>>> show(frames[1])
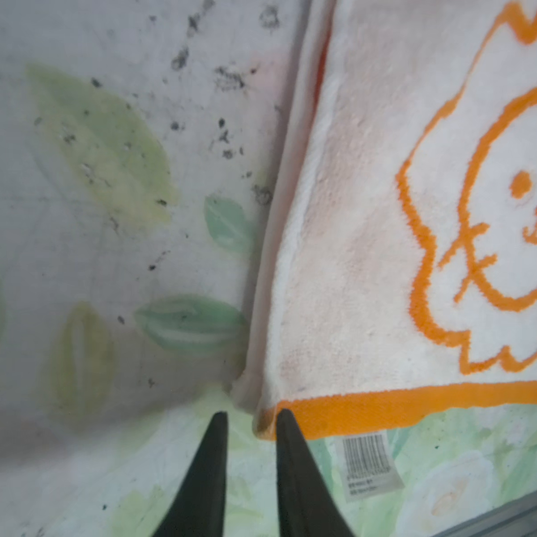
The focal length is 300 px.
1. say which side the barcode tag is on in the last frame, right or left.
right
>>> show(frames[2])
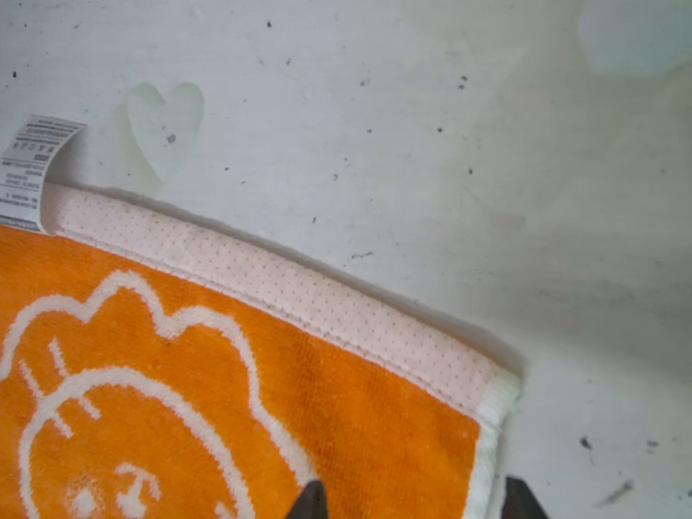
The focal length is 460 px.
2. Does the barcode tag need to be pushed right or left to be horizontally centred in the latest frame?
right
